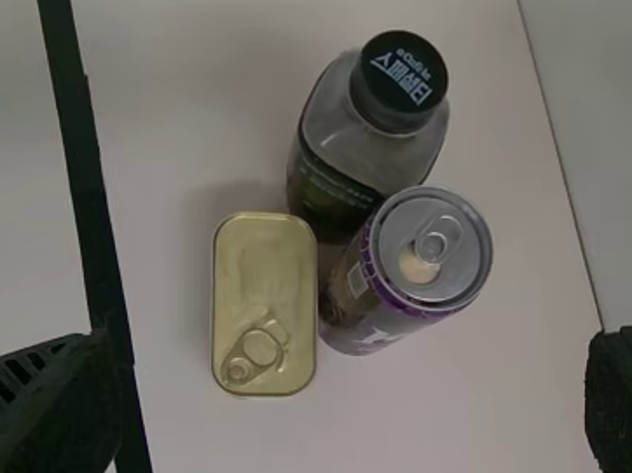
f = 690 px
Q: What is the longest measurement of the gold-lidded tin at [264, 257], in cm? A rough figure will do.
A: 10 centimetres
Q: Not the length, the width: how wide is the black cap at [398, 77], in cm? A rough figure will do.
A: 4 centimetres
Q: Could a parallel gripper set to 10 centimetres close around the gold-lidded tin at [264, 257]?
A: Yes
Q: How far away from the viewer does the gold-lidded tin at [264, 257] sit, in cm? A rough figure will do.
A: 37 centimetres
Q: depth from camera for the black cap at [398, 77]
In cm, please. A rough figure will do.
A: 28 centimetres
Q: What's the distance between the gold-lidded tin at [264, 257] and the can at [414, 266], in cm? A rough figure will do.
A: 12 centimetres
